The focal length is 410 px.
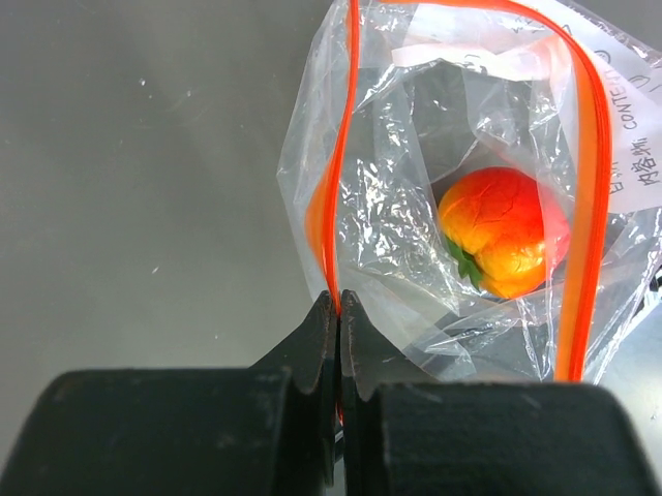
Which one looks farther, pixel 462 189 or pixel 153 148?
pixel 462 189

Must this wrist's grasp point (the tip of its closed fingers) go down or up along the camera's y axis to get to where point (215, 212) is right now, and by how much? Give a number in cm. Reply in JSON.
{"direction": "up", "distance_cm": 3.9}

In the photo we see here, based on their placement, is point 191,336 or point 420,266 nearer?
point 191,336

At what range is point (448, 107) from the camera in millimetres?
252

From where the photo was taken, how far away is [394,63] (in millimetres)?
225

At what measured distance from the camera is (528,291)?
240 mm

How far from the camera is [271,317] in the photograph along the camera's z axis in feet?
0.808

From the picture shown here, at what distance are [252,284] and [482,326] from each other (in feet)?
0.518

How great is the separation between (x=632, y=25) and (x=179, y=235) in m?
0.408

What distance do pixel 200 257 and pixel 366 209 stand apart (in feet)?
0.337

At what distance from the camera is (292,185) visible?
0.236m

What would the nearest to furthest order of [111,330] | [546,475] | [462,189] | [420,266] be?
[546,475] → [111,330] → [462,189] → [420,266]

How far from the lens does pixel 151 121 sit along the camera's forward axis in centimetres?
19.9

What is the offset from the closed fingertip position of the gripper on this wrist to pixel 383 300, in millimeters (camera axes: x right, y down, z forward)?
(29, 14, 112)

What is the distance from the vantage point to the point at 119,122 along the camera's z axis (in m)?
0.193

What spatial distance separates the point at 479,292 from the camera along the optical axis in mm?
265

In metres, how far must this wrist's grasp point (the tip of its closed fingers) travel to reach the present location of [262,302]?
0.104

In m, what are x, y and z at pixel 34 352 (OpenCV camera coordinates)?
(-0.147, 0.051, 0.194)

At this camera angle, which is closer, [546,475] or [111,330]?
[546,475]

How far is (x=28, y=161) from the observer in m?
0.180

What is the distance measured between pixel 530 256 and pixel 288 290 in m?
0.141

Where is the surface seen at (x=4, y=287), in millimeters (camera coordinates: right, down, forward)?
(-153, 18, 184)

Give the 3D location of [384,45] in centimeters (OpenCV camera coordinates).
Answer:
(2.6, -11.2, 22.1)

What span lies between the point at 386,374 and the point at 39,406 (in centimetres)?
5.8

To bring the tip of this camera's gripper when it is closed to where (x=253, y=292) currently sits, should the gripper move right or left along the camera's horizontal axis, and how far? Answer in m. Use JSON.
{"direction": "left", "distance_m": 0.050}

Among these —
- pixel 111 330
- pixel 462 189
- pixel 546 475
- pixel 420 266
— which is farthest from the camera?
pixel 420 266

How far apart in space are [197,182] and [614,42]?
0.632 feet
